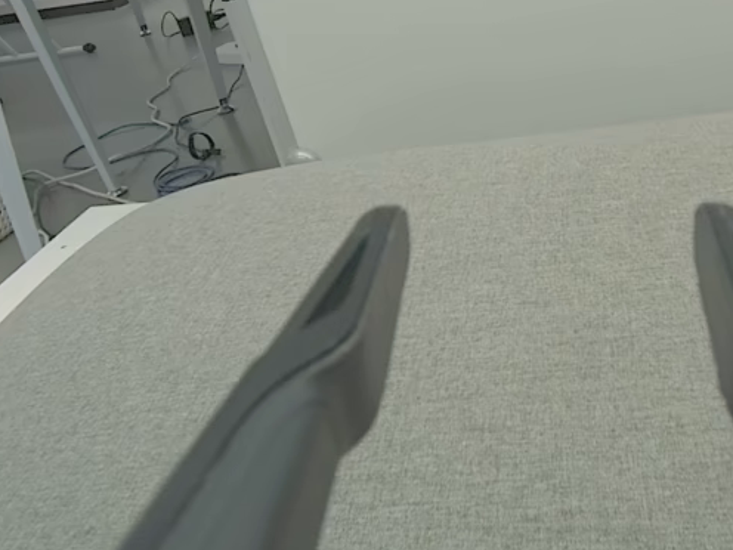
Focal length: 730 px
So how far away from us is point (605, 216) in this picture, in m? Approximately 0.363 m.
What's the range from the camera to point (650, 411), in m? Approximately 0.259 m.
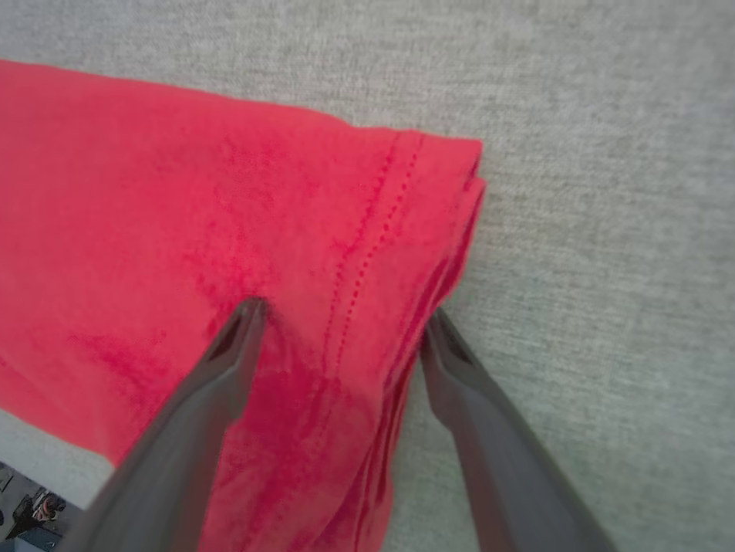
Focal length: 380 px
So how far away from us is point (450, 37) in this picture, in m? Approximately 0.090 m.
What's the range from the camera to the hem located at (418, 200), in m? Approximately 0.086 m.
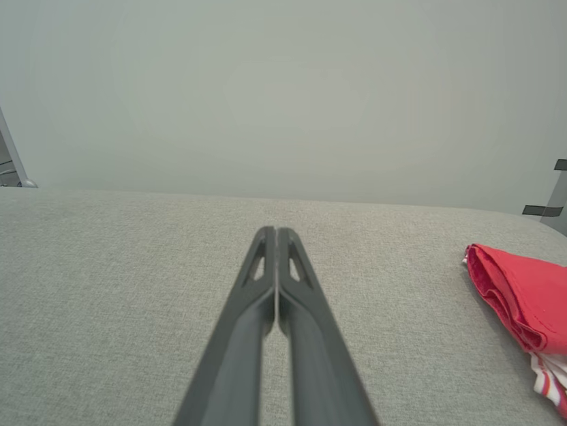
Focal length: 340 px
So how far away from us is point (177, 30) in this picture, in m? Approximately 0.583 m.
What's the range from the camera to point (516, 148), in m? Approximately 0.592 m.
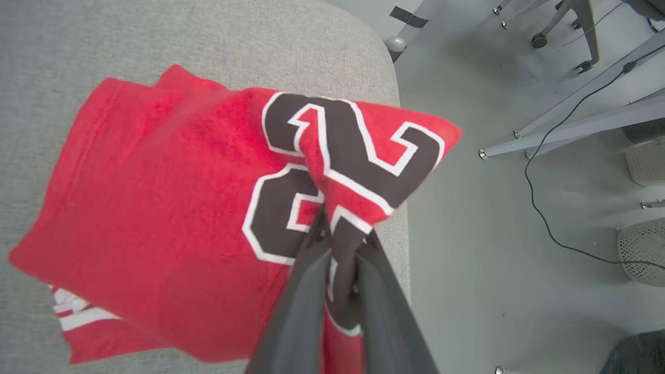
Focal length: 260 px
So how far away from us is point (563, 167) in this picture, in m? Approximately 1.017 m.
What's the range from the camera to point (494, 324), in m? Approximately 0.734 m.
